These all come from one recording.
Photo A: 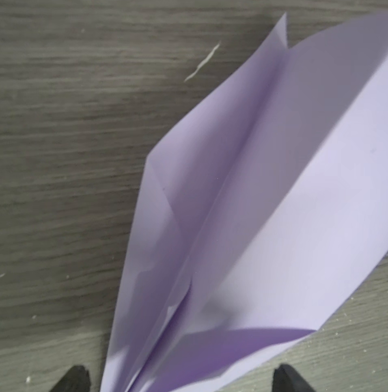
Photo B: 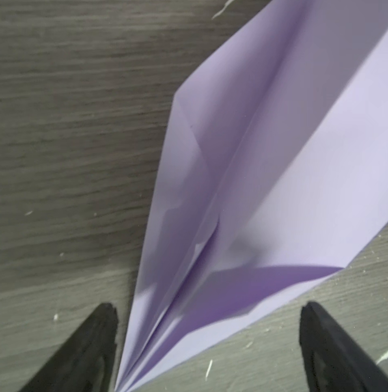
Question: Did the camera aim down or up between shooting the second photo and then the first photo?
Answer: up

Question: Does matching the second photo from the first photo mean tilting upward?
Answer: no

